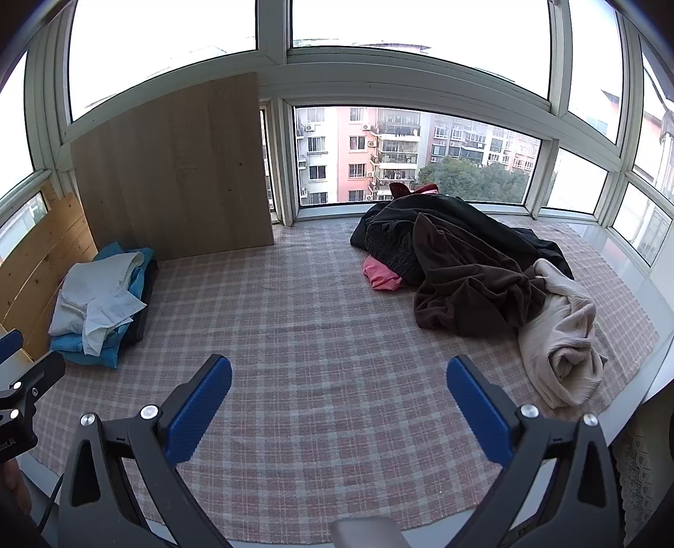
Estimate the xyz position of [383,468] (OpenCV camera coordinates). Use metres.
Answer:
(0.057, 0.234, 0.257)

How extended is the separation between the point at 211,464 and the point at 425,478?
278 mm

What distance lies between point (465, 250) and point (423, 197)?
160 mm

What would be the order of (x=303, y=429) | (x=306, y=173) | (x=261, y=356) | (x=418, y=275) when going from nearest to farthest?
1. (x=303, y=429)
2. (x=261, y=356)
3. (x=418, y=275)
4. (x=306, y=173)

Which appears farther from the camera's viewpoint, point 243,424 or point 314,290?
point 314,290

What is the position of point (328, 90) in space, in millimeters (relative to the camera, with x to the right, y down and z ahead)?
(-20, -406, 442)

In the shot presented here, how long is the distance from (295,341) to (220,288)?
212 mm

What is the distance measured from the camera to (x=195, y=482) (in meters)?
0.224

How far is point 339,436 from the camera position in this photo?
0.292 meters

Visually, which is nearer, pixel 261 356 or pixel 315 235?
pixel 261 356

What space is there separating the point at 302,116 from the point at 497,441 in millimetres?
664

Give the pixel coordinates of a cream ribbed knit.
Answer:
[564,341]

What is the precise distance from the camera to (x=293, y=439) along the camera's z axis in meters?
0.287

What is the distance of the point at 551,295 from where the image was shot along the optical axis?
1.187ft

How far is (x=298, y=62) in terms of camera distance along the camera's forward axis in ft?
1.318

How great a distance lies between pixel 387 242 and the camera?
20.19 inches

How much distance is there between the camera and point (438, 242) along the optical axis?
0.438 m

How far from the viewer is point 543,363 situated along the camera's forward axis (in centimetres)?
28.0
